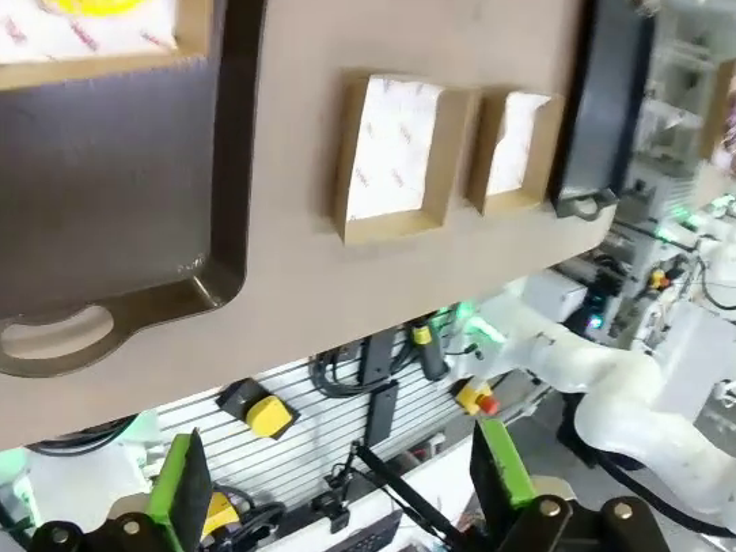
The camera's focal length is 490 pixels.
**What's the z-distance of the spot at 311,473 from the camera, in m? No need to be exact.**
0.85m from the camera.

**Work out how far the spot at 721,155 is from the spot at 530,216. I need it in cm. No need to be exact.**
It's about 29cm.

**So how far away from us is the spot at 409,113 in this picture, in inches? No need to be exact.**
Its depth is about 17in.

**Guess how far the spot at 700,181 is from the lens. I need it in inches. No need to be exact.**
I'd say 84in.

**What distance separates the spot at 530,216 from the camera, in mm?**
Depth: 668mm.

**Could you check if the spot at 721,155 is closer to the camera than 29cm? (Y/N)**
N

